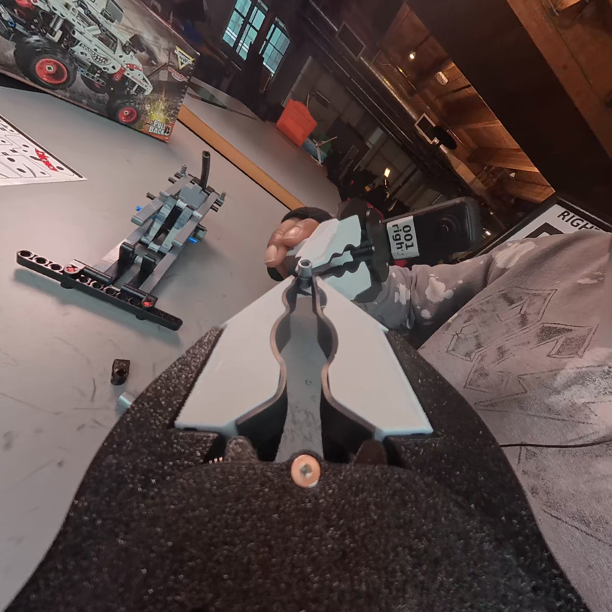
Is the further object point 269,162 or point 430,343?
point 269,162

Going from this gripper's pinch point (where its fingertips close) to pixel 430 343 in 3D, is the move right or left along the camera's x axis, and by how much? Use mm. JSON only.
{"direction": "right", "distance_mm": 167}

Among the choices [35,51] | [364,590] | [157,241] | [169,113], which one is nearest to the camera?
[364,590]

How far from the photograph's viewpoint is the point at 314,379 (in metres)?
0.275

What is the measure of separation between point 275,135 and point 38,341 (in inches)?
63.63

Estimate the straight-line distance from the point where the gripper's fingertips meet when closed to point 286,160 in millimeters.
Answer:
1042

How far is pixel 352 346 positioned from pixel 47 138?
382 millimetres

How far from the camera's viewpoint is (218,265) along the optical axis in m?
0.304

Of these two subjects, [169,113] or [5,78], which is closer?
[5,78]

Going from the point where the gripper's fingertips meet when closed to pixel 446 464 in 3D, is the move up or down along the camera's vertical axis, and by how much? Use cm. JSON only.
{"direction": "down", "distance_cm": 4.9}

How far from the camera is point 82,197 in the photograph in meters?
0.241

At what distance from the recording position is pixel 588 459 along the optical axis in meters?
0.174

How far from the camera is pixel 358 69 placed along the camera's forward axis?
170.03 inches

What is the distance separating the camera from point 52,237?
7.63 inches

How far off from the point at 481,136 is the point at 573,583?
6.627 meters

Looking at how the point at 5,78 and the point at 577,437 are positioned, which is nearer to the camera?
the point at 577,437

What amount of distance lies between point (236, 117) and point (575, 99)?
163.08 inches

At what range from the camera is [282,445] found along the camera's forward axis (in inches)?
7.79

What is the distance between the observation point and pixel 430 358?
0.324 meters

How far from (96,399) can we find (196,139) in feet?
2.044

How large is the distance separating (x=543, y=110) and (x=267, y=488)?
473.4 cm

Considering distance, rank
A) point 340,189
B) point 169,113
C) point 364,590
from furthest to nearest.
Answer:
point 340,189, point 169,113, point 364,590

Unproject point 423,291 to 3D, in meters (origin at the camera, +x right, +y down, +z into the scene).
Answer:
(0.200, -0.025, 0.436)

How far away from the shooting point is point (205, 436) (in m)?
0.062

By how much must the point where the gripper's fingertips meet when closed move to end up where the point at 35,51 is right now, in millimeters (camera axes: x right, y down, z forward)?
(-302, -269, 134)

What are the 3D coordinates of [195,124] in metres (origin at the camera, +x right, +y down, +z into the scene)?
(-0.252, -0.413, 0.584)

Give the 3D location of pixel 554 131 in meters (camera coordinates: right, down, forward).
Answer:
(3.044, -2.135, 3.141)
